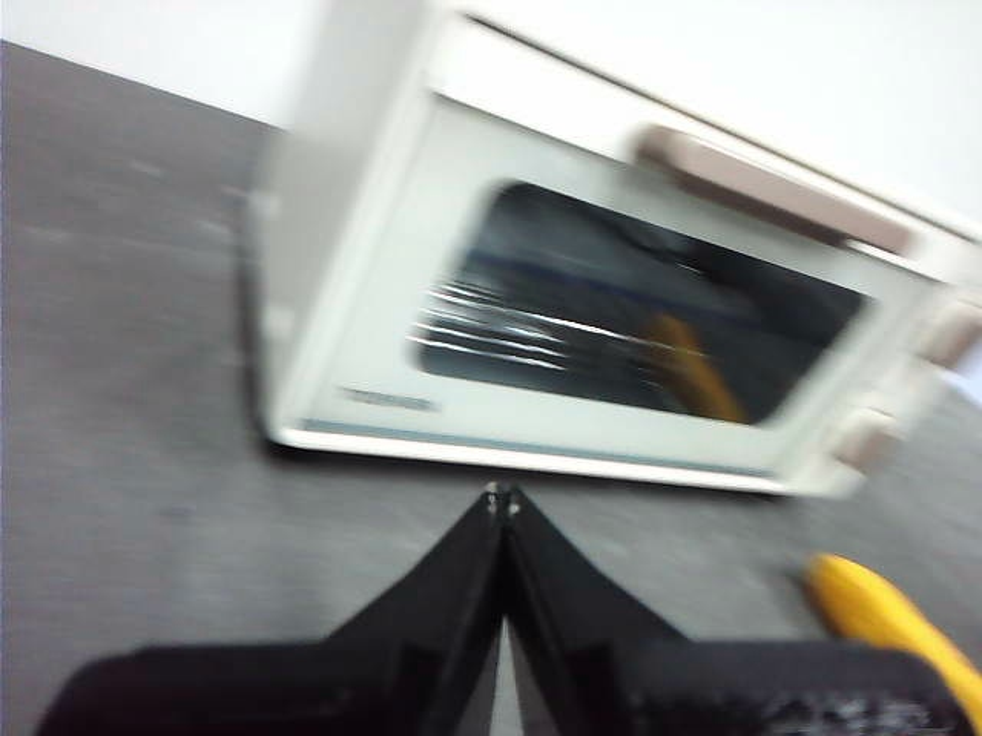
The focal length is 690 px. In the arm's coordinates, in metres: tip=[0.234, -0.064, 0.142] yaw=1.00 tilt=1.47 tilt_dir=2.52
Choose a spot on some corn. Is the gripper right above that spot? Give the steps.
Corn: at (890, 615)
Spot straight below the gripper: below the image
Offset right in the image ≈ 0.252 m
Offset up in the image ≈ 0.158 m
Image right, in the arm's axes = (cos(yaw), sin(yaw)) = (cos(1.00), sin(1.00)) = (0.540, 0.841)
Image up, in the arm's axes = (-sin(yaw), cos(yaw)) = (-0.841, 0.540)
Move = offset right × image right + offset up × image up = 0.252 × (0.540, 0.841) + 0.158 × (-0.841, 0.540) = (0.003, 0.297) m
Target = tip + move = (0.234, -0.064) + (0.003, 0.297) = (0.237, 0.233) m
Distance to move = √(0.003² + 0.297²) = 0.297 m
Lined up (within 0.02 m)? 0.297 ≥ 0.02, so no
